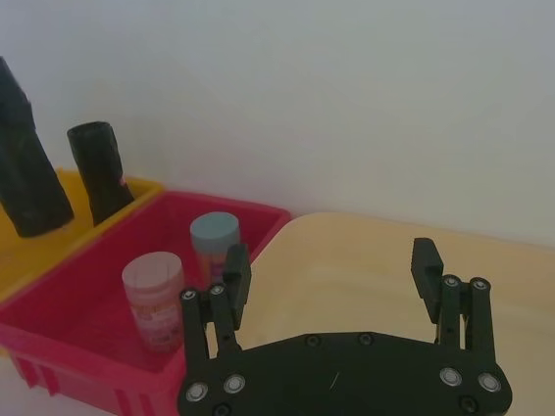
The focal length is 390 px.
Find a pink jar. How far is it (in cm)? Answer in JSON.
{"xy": [153, 279], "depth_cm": 32.3}
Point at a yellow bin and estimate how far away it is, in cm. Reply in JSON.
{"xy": [26, 258], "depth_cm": 46.8}
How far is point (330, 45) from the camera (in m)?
0.369
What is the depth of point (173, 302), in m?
0.332
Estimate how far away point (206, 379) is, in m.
0.105
